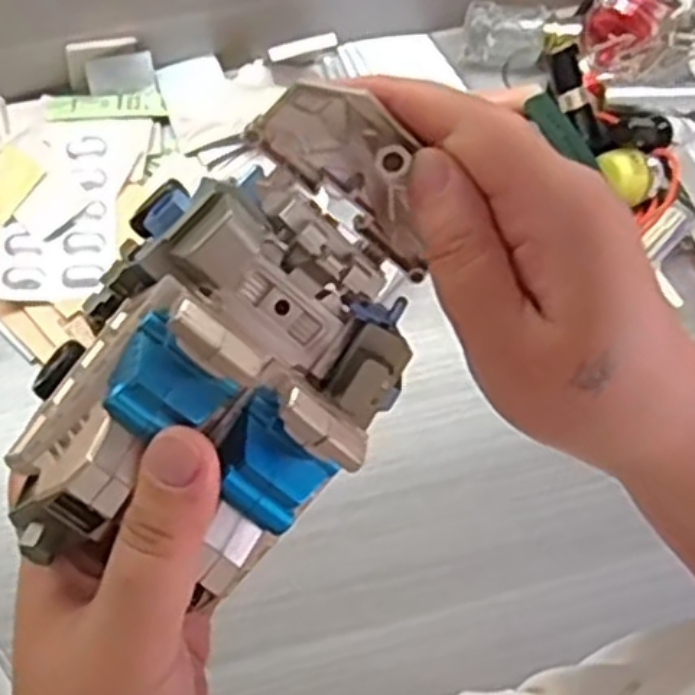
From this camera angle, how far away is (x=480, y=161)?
0.255 m

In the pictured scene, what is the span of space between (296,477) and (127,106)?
0.499m

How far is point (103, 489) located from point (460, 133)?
0.134 m

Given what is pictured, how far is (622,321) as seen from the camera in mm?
264

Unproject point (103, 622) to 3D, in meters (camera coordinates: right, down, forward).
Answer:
(-0.061, 0.068, 0.222)

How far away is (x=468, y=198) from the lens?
26.0 centimetres

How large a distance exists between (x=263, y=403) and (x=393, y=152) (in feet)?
0.262

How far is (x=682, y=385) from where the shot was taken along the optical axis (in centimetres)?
27.9

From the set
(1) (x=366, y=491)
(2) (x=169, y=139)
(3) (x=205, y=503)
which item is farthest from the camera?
(2) (x=169, y=139)

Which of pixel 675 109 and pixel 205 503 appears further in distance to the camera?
pixel 675 109

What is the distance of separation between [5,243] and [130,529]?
1.481ft

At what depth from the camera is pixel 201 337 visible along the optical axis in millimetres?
226

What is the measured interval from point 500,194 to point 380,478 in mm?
375

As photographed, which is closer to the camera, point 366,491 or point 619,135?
point 366,491

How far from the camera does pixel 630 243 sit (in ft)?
0.873

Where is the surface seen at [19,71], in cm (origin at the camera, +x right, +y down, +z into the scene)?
(-24.4, -20.5, 65.8)

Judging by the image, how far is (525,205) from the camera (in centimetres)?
25.4

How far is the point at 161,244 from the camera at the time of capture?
9.95 inches

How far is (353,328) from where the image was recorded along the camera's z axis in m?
0.281

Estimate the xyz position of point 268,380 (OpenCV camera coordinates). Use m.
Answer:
(-0.022, 0.009, 0.250)

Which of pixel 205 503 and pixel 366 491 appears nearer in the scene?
pixel 205 503

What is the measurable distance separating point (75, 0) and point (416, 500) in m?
0.411

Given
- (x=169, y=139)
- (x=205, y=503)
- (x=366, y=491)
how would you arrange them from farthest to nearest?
(x=169, y=139) > (x=366, y=491) > (x=205, y=503)
